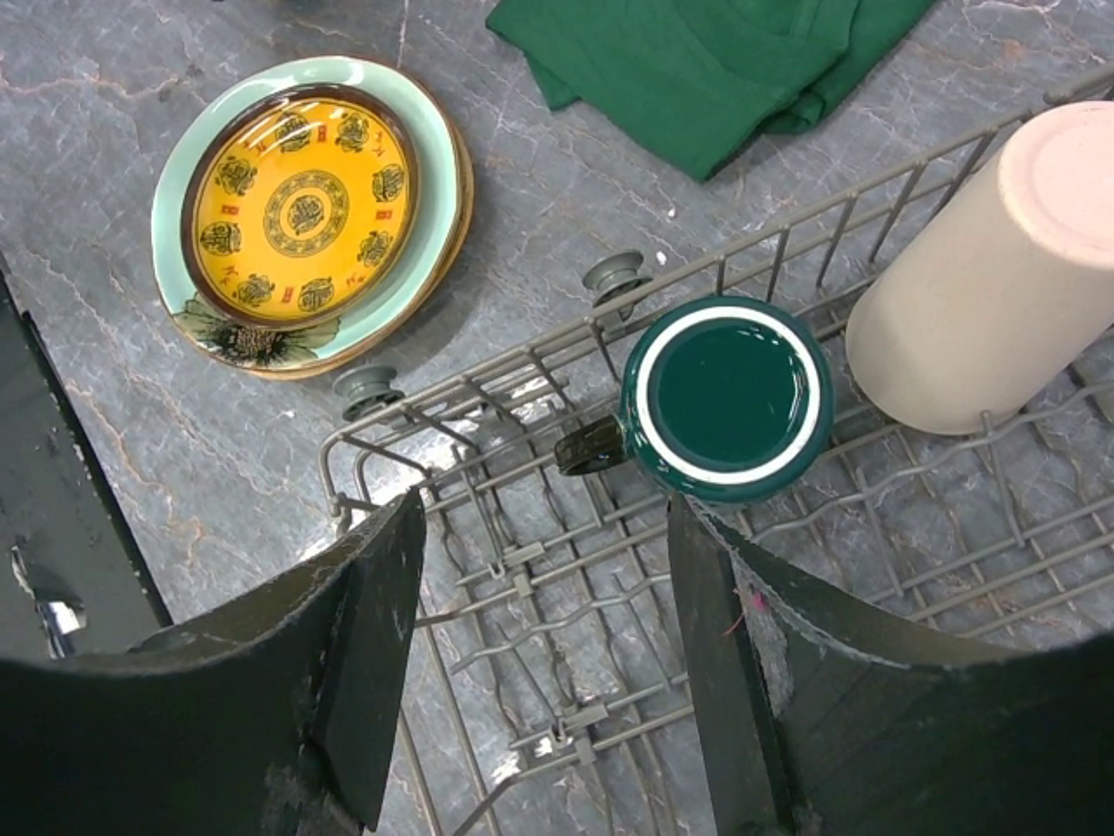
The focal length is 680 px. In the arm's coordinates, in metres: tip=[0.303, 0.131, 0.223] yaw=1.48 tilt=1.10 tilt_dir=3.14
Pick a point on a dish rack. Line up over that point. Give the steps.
Dish rack: pixel (547, 704)
Going straight down, the gripper lands at: (621, 550)
Gap right in the image: about -0.039 m
Gap up in the image: about -0.075 m
Image right, in the arm's axes = (cos(yaw), sin(yaw)) = (cos(1.48), sin(1.48)) = (0.091, 0.996)
Image up, in the arm's axes = (-sin(yaw), cos(yaw)) = (-0.996, 0.091)
Move = gap right * image right + gap up * image up = -0.039 * (0.091, 0.996) + (-0.075) * (-0.996, 0.091) = (0.071, -0.046) m
Goal = tip + move = (0.303, 0.131) + (0.071, -0.046) = (0.374, 0.085) m
Length of the move = sqrt(0.071^2 + (-0.046)^2) = 0.085 m
Lined up before moving (within 0.02 m)? 0.085 >= 0.02, so no
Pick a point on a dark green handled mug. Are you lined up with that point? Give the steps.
Dark green handled mug: pixel (724, 401)
Going straight down, the gripper lands at: (621, 550)
Gap right in the image: about 0.049 m
Gap up in the image: about 0.052 m
Image right, in the arm's axes = (cos(yaw), sin(yaw)) = (cos(1.48), sin(1.48)) = (0.091, 0.996)
Image up, in the arm's axes = (-sin(yaw), cos(yaw)) = (-0.996, 0.091)
Move = gap right * image right + gap up * image up = 0.049 * (0.091, 0.996) + 0.052 * (-0.996, 0.091) = (-0.047, 0.054) m
Goal = tip + move = (0.303, 0.131) + (-0.047, 0.054) = (0.256, 0.185) m
Length of the move = sqrt((-0.047)^2 + 0.054^2) = 0.072 m
Lined up (within 0.02 m)? 0.072 >= 0.02, so no
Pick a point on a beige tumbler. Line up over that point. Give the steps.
Beige tumbler: pixel (999, 291)
Going straight down, the gripper lands at: (621, 550)
Gap right in the image: about 0.139 m
Gap up in the image: about 0.078 m
Image right, in the arm's axes = (cos(yaw), sin(yaw)) = (cos(1.48), sin(1.48)) = (0.091, 0.996)
Image up, in the arm's axes = (-sin(yaw), cos(yaw)) = (-0.996, 0.091)
Move = gap right * image right + gap up * image up = 0.139 * (0.091, 0.996) + 0.078 * (-0.996, 0.091) = (-0.065, 0.146) m
Goal = tip + move = (0.303, 0.131) + (-0.065, 0.146) = (0.238, 0.277) m
Length of the move = sqrt((-0.065)^2 + 0.146^2) = 0.160 m
Lined up before moving (within 0.02 m)? 0.160 >= 0.02, so no
